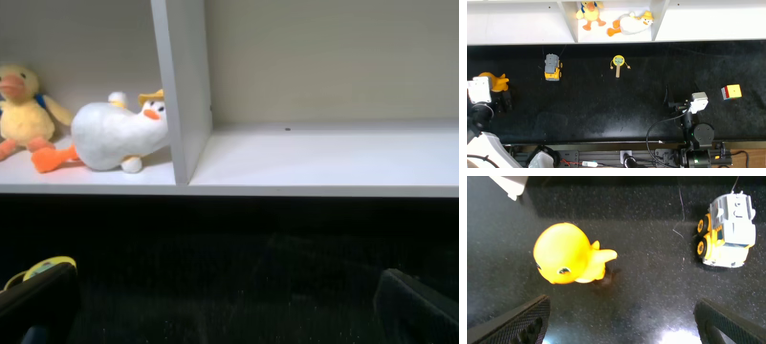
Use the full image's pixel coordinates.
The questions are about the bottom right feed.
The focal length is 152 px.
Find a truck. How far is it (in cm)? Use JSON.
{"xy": [728, 231], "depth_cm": 21.2}
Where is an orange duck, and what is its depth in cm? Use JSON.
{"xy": [570, 260], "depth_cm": 15.6}
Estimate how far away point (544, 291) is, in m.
0.289
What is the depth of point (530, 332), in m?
0.084
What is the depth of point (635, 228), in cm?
30.6
